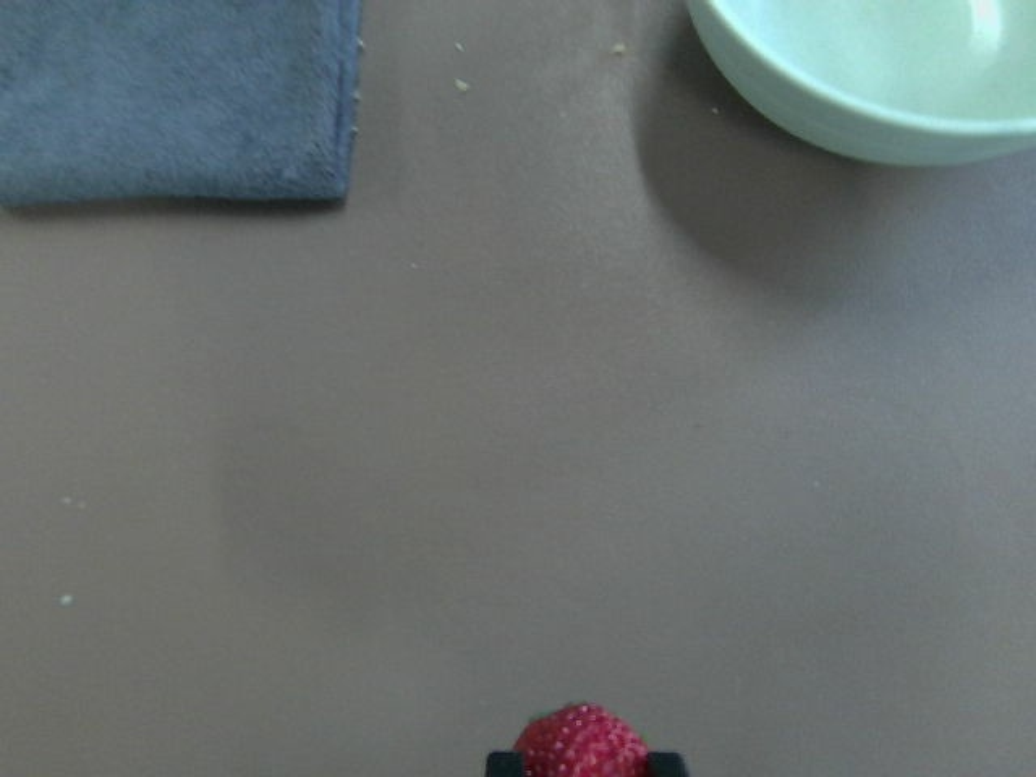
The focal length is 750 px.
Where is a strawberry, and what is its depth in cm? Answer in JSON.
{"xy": [580, 740], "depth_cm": 18.5}
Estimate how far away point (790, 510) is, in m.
0.208
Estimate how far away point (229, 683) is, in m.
0.214
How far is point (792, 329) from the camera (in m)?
0.216
